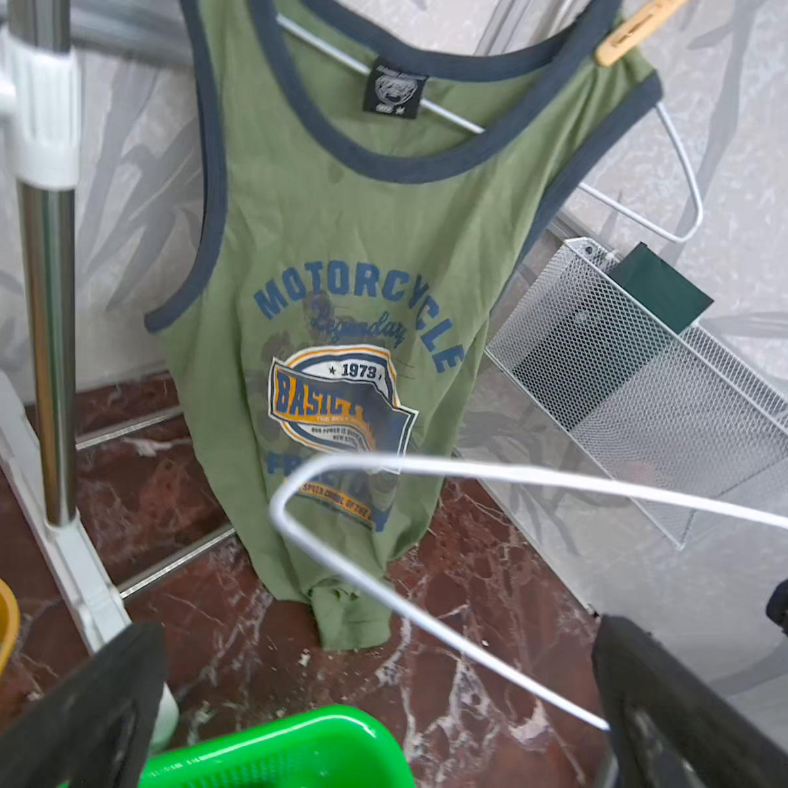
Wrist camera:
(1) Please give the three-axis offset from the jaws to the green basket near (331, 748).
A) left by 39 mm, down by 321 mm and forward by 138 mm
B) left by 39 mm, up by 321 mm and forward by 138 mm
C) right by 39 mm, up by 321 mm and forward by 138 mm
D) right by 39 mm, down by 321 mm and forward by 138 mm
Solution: A
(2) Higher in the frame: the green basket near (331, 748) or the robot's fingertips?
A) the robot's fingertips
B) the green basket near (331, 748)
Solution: A
